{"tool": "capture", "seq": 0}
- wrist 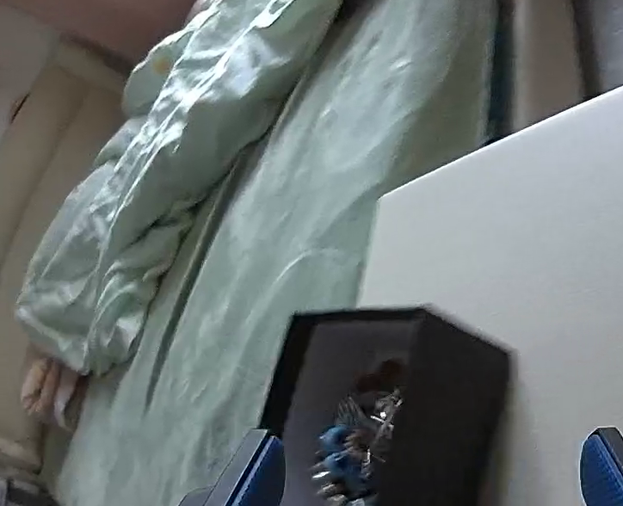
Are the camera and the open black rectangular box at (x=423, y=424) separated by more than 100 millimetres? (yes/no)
yes
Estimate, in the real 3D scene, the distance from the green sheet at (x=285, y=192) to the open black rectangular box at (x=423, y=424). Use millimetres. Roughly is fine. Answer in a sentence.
From the green sheet at (x=285, y=192) to the open black rectangular box at (x=423, y=424) it is 387 millimetres.
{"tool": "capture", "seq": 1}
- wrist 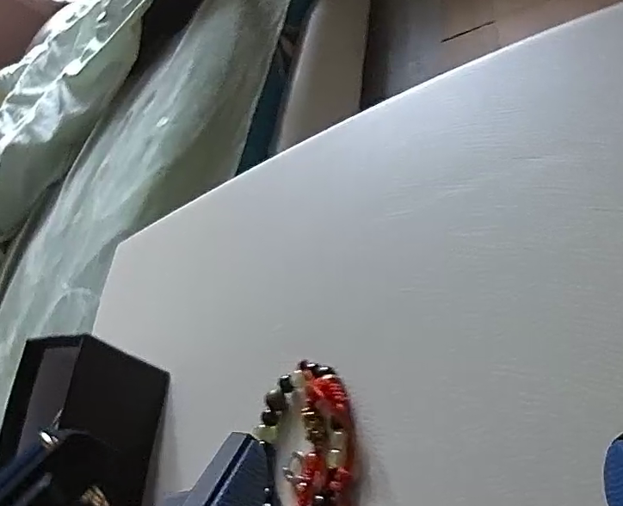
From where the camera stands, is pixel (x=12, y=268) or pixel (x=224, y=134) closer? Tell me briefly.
Depth-wise, of pixel (x=12, y=268) and pixel (x=224, y=134), the nearer is pixel (x=224, y=134).
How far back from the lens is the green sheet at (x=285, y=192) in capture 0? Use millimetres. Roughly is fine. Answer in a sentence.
Measured from the camera, the green sheet at (x=285, y=192) in capture 0 is 544 millimetres away.
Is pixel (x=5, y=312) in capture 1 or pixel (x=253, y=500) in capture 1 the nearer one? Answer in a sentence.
Of pixel (x=5, y=312) in capture 1 and pixel (x=253, y=500) in capture 1, the lower depth value goes to pixel (x=253, y=500) in capture 1.
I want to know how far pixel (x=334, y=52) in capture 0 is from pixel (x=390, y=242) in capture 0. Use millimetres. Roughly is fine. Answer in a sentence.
As the crow flies, pixel (x=334, y=52) in capture 0 to pixel (x=390, y=242) in capture 0 is 382 millimetres.
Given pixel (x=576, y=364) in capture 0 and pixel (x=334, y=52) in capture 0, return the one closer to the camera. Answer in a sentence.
Pixel (x=576, y=364) in capture 0 and pixel (x=334, y=52) in capture 0 differ in depth, and the closer of them is pixel (x=576, y=364) in capture 0.
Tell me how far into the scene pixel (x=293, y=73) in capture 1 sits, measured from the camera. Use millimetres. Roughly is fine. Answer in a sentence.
The picture puts pixel (x=293, y=73) in capture 1 at a depth of 790 millimetres.
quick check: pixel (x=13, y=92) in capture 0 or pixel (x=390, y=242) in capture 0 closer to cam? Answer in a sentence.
Measured from the camera, the closer of pixel (x=13, y=92) in capture 0 and pixel (x=390, y=242) in capture 0 is pixel (x=390, y=242) in capture 0.
